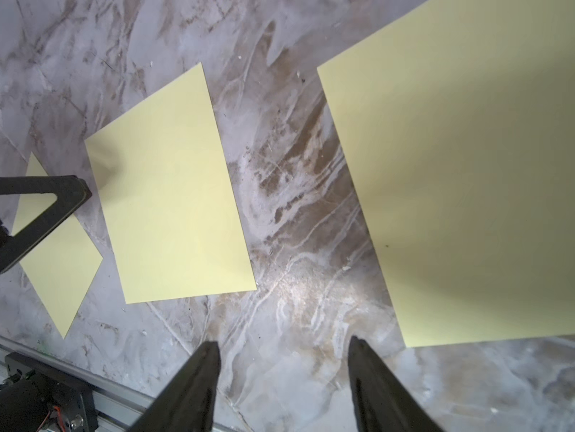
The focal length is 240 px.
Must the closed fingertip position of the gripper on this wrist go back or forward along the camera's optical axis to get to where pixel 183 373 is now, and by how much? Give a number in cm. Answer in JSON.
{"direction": "back", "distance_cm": 2.2}

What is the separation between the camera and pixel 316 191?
5.43 inches

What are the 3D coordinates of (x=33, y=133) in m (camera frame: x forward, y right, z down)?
(0.251, -0.268, -0.081)

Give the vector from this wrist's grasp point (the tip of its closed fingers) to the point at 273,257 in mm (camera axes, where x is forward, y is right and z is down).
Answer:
(60, -9, -26)

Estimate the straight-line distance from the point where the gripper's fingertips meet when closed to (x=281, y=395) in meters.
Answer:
0.10

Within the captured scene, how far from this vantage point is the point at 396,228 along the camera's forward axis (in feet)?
0.41

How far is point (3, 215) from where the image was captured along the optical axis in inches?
12.12

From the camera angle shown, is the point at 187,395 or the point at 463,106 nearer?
the point at 187,395

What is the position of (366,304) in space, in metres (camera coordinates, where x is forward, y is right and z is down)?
(0.135, 0.044, 0.046)

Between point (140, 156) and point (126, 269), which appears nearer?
point (140, 156)

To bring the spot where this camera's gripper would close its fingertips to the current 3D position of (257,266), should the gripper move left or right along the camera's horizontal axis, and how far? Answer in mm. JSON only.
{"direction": "left", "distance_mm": 19}

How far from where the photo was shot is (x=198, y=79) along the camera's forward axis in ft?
0.52

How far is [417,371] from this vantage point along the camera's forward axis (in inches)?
5.11

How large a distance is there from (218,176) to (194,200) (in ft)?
0.09

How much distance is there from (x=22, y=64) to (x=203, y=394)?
1.156 ft

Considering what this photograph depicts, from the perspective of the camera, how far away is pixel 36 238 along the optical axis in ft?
0.53

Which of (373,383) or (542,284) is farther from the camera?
(542,284)

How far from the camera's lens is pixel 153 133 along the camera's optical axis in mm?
182

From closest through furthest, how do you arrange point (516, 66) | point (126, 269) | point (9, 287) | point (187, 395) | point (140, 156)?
point (187, 395), point (516, 66), point (140, 156), point (126, 269), point (9, 287)

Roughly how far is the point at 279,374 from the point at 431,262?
12.0cm

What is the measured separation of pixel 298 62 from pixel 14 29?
0.31 meters

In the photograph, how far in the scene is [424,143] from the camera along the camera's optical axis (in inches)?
4.48

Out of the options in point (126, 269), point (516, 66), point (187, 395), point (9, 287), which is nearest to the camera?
point (187, 395)

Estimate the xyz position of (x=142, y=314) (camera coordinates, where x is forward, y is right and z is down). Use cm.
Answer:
(21.8, -13.1, 8.3)

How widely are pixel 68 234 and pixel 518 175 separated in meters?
0.36

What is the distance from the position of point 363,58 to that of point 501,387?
161 mm

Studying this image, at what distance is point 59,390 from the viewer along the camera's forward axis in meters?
0.28
